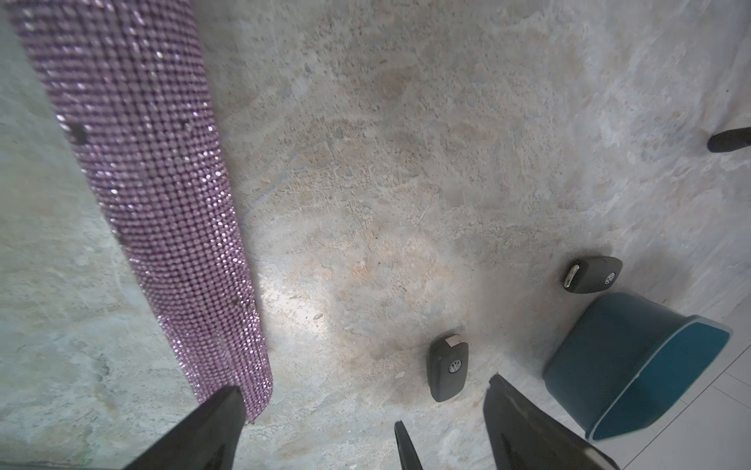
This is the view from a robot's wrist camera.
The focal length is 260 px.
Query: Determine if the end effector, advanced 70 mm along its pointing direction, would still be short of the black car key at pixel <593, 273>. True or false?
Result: True.
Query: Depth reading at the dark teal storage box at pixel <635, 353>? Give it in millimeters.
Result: Around 247 mm.
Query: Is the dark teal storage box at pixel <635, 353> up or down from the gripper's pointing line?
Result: Down.
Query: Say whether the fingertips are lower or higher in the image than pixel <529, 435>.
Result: Higher.
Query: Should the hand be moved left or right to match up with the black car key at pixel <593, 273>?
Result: Right.
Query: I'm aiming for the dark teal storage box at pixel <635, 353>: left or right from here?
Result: Right.
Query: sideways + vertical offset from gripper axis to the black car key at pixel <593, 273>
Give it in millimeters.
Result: Right by 210 mm, then down by 41 mm.
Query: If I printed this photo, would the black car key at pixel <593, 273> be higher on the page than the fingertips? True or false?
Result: True.
